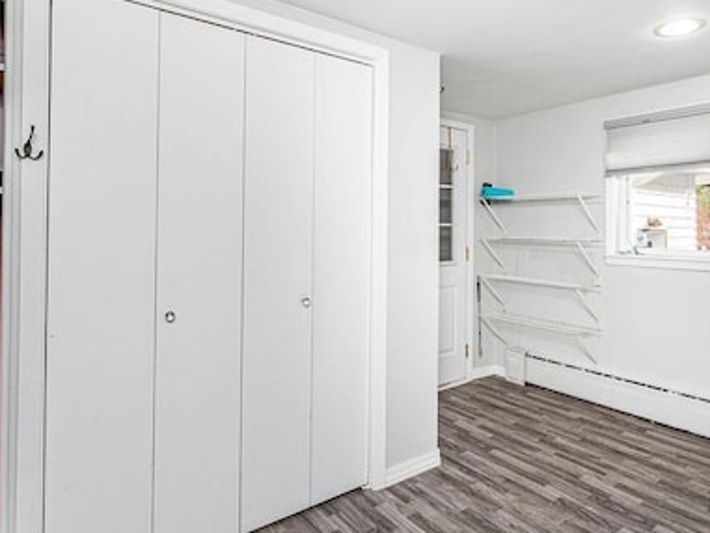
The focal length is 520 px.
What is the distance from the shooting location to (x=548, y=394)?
4002mm

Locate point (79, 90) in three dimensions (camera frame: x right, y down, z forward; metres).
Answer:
(-0.93, -0.61, 1.89)

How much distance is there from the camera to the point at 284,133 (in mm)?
2318

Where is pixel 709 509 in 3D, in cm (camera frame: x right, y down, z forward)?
(167, 114, 231)

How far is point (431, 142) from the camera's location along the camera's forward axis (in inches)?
110

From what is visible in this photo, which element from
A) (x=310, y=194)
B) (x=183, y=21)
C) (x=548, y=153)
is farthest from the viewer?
(x=548, y=153)

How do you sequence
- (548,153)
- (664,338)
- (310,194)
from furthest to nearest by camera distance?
(548,153) → (664,338) → (310,194)

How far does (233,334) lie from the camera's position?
7.47ft

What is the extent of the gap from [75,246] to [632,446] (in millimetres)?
3054

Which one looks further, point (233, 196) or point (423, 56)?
point (423, 56)

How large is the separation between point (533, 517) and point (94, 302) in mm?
2040

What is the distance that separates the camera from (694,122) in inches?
117

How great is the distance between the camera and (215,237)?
220 cm

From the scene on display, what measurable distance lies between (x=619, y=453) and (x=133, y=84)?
307 cm

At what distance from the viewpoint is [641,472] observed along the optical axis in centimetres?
269

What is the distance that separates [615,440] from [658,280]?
1.09 m

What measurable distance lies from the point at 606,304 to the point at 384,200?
2.05 metres

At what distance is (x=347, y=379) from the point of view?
2.63 metres

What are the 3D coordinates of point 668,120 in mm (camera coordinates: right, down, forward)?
(2097, -978, 3123)

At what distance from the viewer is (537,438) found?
3184 millimetres

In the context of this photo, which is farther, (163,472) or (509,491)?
(509,491)

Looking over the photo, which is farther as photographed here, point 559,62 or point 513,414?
point 513,414

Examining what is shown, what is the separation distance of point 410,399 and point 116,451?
1384 millimetres
